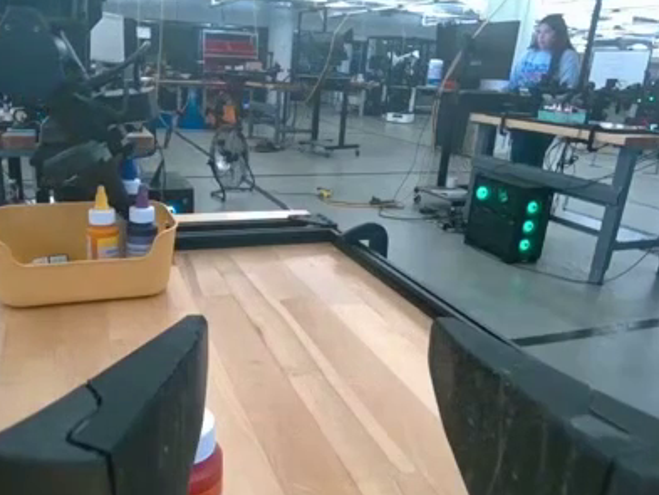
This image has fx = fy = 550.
Between point (x=591, y=363) and point (x=114, y=98), what's closest to the camera?
Point (x=114, y=98)
Between point (x=56, y=218) and point (x=594, y=314), how much farther out is the latter (mm)?
2299 millimetres
Give me the range from the camera to point (x=69, y=7). (Unit: mm)
514 millimetres
Give me the range from the camera to point (x=495, y=388). (Unit: mm)
81 millimetres
How far from point (x=510, y=141) is point (x=495, y=388) (mm)?
3946 millimetres
distance from camera to point (x=510, y=141) (mm)?
3781 millimetres
